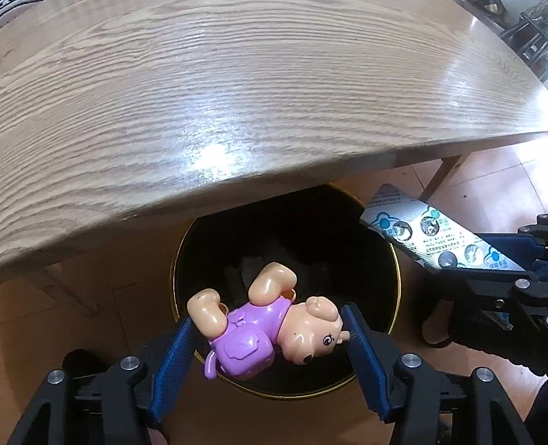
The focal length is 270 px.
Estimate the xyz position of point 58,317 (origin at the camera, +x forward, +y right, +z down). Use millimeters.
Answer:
(415, -465, 196)

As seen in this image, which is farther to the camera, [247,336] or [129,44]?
[129,44]

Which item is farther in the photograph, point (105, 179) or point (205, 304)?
point (205, 304)

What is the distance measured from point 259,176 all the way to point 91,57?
13.7 centimetres

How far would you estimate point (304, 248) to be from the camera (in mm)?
451

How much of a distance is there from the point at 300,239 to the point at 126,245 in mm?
354

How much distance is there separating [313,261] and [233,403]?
300 millimetres

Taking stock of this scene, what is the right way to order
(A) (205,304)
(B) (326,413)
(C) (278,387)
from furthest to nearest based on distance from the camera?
(B) (326,413), (C) (278,387), (A) (205,304)

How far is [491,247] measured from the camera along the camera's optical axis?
0.373ft

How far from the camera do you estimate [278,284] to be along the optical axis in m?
0.108

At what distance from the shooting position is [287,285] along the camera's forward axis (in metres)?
0.109

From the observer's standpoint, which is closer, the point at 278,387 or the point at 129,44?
the point at 129,44

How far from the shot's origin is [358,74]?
0.399 ft

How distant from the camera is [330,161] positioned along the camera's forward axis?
95mm

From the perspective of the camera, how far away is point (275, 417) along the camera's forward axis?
0.405 meters

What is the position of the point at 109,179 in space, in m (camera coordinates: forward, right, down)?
(0.081, -0.057, -0.016)

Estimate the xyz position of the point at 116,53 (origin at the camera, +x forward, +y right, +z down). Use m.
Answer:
(0.113, -0.089, -0.100)

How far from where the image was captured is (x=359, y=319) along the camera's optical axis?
0.099 metres

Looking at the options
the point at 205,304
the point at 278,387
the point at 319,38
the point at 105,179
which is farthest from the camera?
the point at 278,387

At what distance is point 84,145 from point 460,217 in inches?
31.94

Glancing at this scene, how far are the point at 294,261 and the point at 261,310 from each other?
353 millimetres

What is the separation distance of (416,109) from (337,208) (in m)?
0.218

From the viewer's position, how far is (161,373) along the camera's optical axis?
0.225 ft
